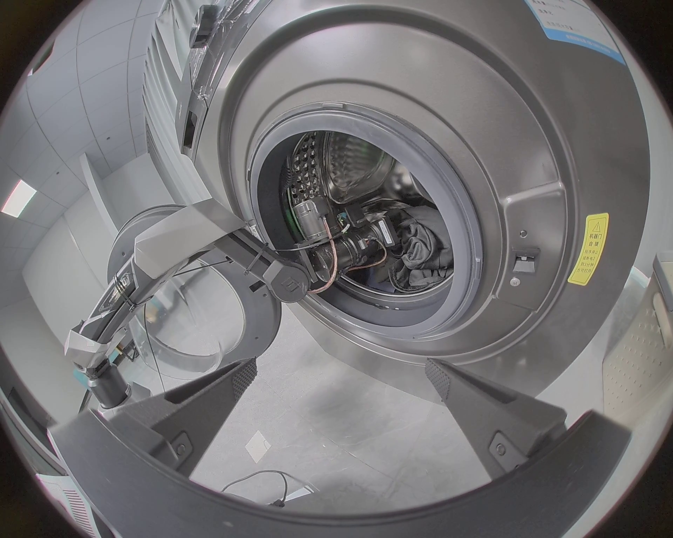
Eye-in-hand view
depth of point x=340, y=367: 59.7 cm
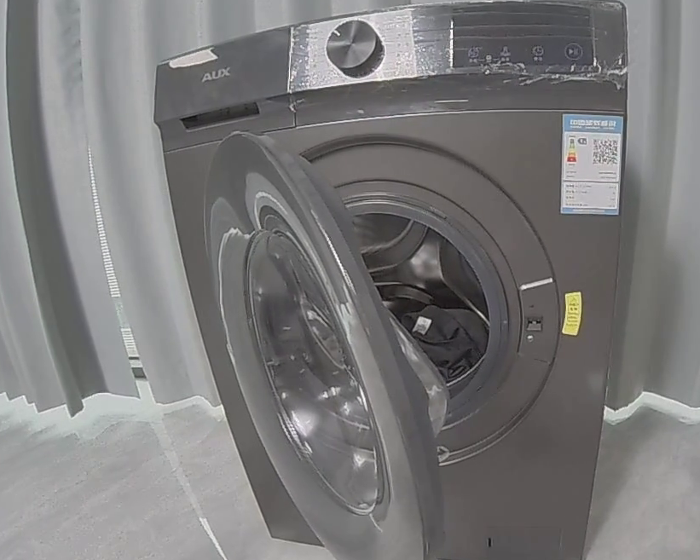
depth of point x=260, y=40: 53.7 cm
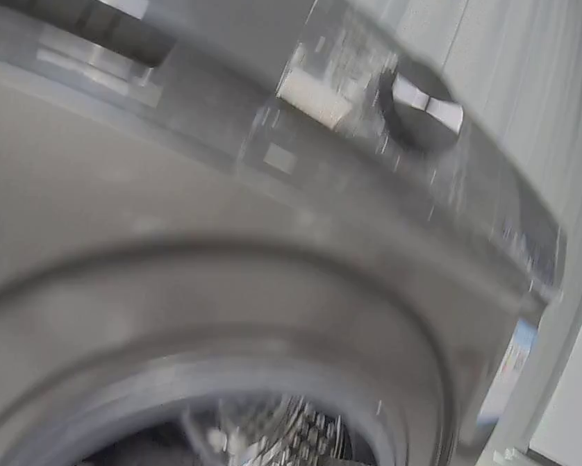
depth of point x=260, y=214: 17.1 cm
